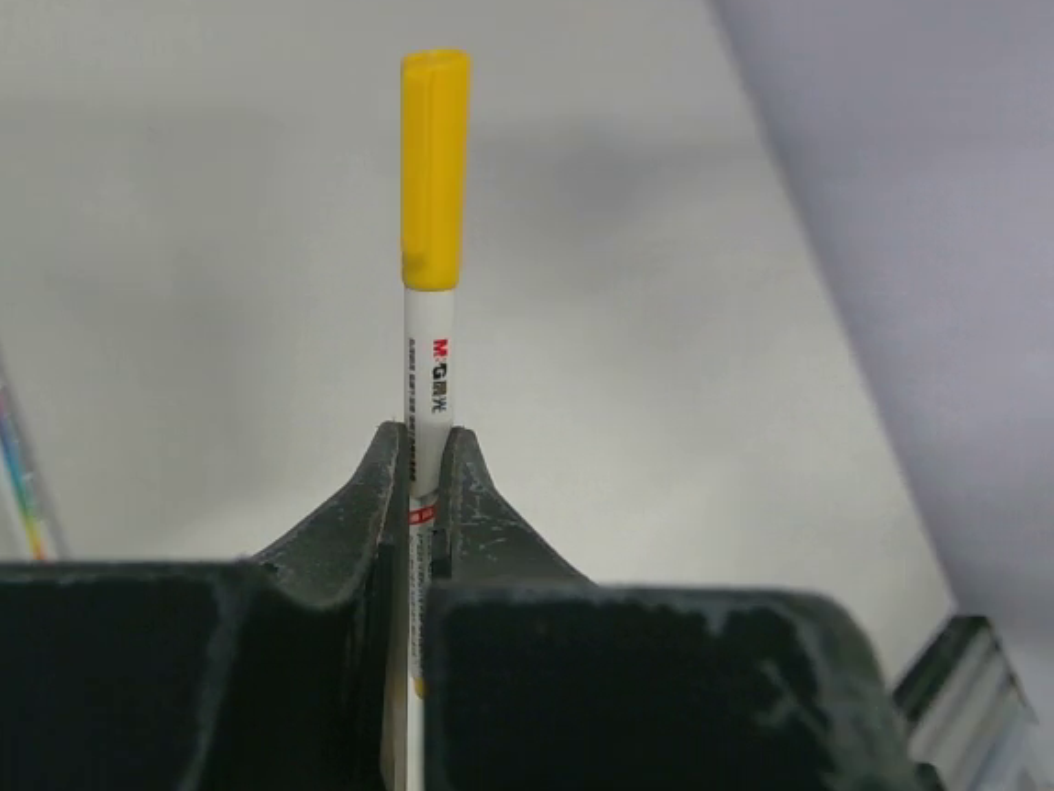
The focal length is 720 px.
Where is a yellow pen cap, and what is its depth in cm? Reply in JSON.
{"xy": [436, 77], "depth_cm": 11.5}
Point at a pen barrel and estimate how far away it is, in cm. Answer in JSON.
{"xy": [15, 474], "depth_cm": 22.6}
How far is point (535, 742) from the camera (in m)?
0.030
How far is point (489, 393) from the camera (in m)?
0.358
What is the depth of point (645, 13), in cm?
57.8
